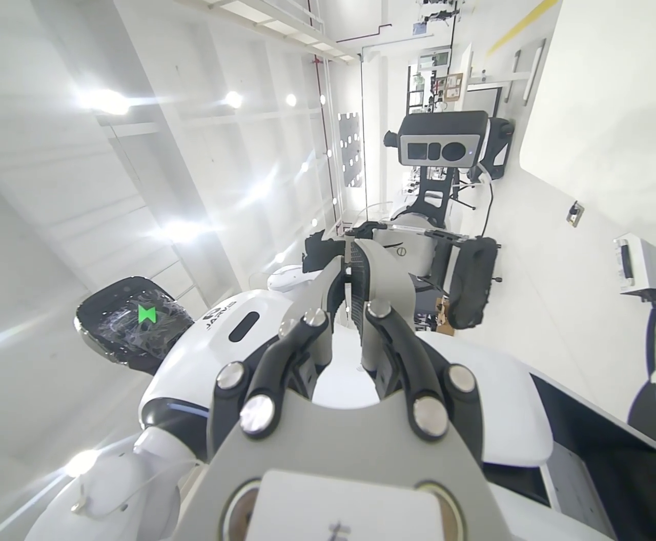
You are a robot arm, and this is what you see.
Query: From where this photo was taken, how far away is the point at 498,473? I need it in centimetres.
Result: 27.5 centimeters
Query: Along the viewing direction, how far away is the point at 587,144? I need it in centimetres.
Result: 33.6 centimeters
Query: What distance is the point at 529,56 from the camera at? I need it in centimetres.
Result: 220.0 centimeters
Query: Tell me: the point at 514,26 or the point at 531,162, which is nearer the camera?
Result: The point at 531,162
